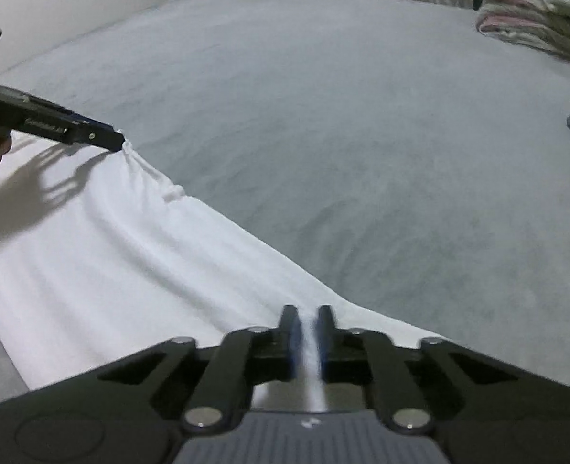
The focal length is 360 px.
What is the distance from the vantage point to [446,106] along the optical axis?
1.132ft

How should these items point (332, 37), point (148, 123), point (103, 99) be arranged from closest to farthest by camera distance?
point (148, 123)
point (103, 99)
point (332, 37)

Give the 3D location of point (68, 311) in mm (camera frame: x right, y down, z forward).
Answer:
(-125, 45, 174)

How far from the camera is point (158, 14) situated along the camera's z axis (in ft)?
3.682

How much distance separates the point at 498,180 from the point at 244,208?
0.640 feet

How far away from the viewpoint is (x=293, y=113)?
0.340 m

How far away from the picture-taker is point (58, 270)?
7.89 inches

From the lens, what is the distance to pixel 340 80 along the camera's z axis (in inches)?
16.16

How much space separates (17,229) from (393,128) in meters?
0.344

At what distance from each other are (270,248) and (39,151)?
1.062 feet

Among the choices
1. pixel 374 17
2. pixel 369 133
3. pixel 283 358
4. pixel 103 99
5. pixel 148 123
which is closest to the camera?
pixel 283 358

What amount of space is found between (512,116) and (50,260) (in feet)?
1.523

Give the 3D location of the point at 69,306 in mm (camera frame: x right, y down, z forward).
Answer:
(-127, 43, 178)

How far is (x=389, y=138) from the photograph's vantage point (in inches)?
11.54

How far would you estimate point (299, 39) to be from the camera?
585mm

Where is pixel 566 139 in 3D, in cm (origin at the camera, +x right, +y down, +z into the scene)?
(31.0, -10.3, 29.3)

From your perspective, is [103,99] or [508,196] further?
[103,99]

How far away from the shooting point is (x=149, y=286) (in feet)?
0.615

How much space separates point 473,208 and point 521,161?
103 millimetres

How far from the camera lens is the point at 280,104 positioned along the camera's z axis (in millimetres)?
360

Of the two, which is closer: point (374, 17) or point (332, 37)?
point (332, 37)

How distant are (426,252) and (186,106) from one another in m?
0.308

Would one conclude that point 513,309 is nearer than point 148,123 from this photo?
Yes
